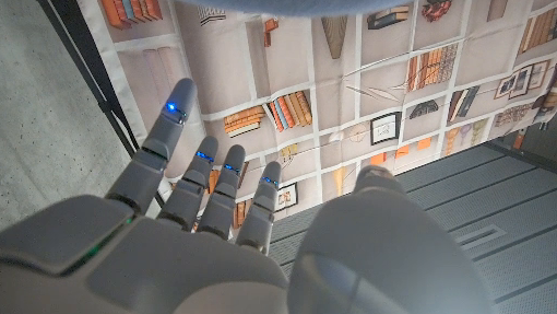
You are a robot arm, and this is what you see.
Q1. Please tell me the depth of the surface at (343, 170) as seen from the camera.
(A) 154.7 cm (B) 93.8 cm
A1. B

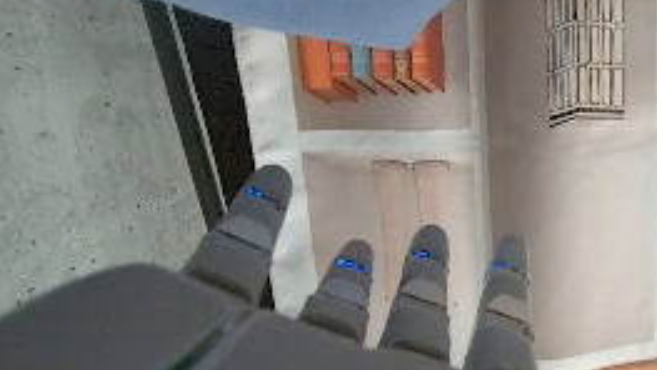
Q2. Please tell me the depth of the surface at (243, 93) as seen from the camera.
(A) 50.8 cm (B) 102.5 cm
A2. A

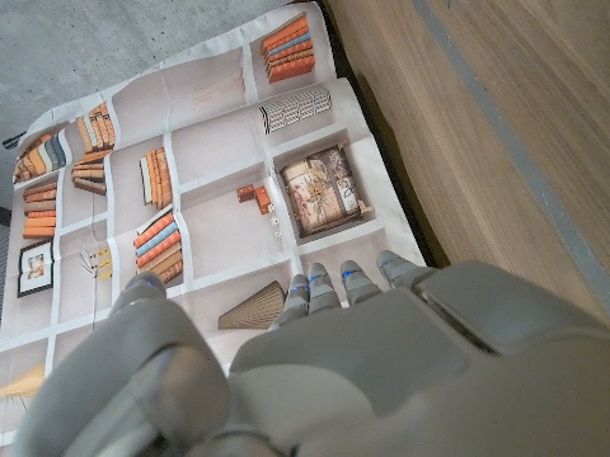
Q3. Please tell me the depth of the printed bookshelf backdrop at (195, 217) as seen from the camera.
(A) 52.9 cm (B) 13.9 cm (C) 27.1 cm (D) 103.4 cm
A3. A

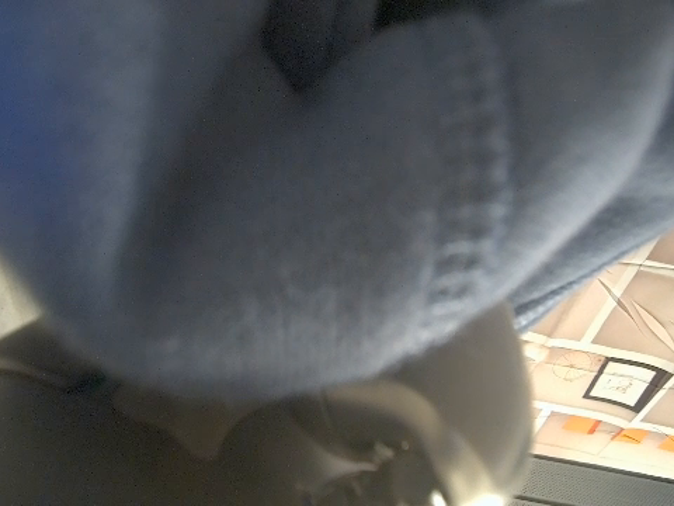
Q4. Please tell me the depth of the surface at (638, 260) as seen from the camera.
(A) 9.6 cm (B) 16.7 cm (C) 50.3 cm (D) 29.0 cm
A4. C

